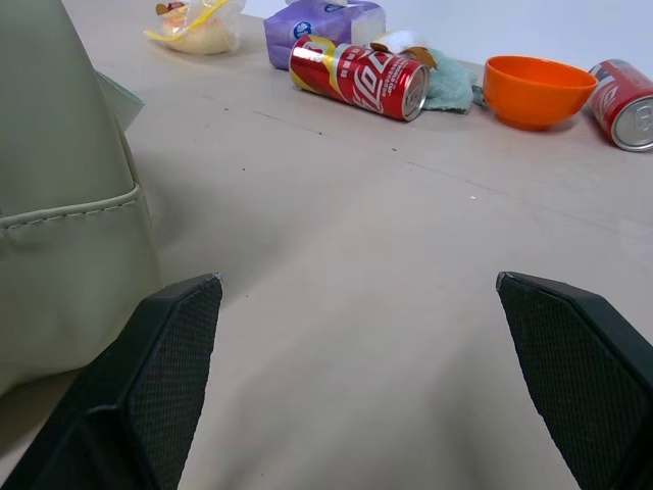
Input: Depth reading at the surface at <201, 379>? Use a full sentence.
Output: The surface at <201, 379> is at a depth of 8.4 cm.
Input: From where the camera is, is the surface at <197, 312> the more distant one compared to the surface at <150, 257>?
Output: No
Input: what depth is the surface at <347, 205> at
Use a full sentence.
Output: The distance between the camera and the surface at <347, 205> comes out to 27.4 cm.
Input: I need to know: is the surface at <20, 159> over 5.3 cm from the camera?
Output: Yes
Input: What's the depth to the surface at <428, 399>? Use a full sentence.
Output: The range from the camera to the surface at <428, 399> is 16.0 cm.
Input: Could you estimate how far the surface at <408, 215> is from the camera? Use a full sentence.
Output: The camera is separated from the surface at <408, 215> by 27.0 cm.
